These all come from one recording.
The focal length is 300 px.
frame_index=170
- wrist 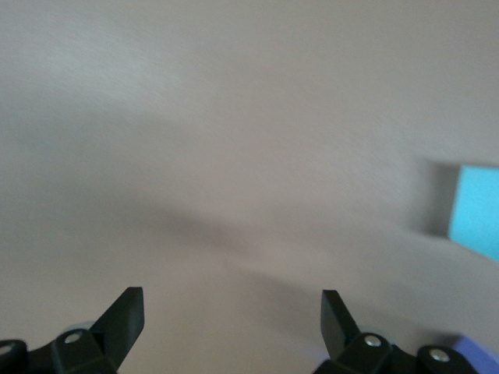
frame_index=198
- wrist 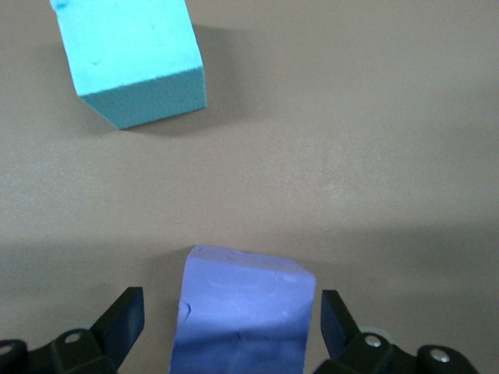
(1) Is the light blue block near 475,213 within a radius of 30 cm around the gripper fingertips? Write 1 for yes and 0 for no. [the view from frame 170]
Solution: 1
